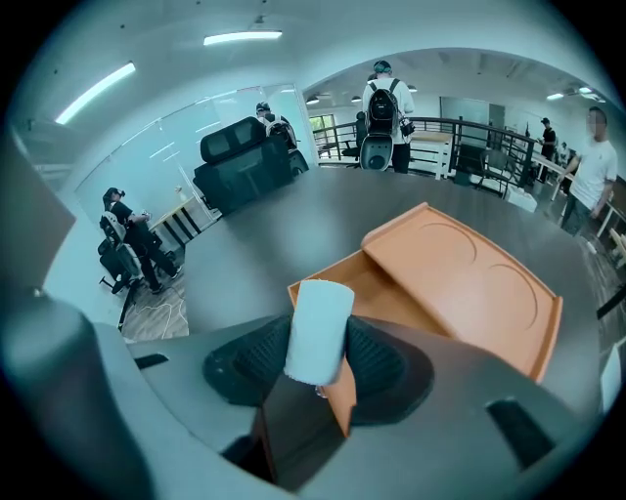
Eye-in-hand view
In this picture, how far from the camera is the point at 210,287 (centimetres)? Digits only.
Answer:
31.3
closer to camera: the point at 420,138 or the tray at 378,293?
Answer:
tray at 378,293
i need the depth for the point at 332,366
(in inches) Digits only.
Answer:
3.4
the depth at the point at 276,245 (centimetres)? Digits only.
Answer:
36.8
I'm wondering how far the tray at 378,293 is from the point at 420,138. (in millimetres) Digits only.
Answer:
2044
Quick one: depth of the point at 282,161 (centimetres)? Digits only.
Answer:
76.6
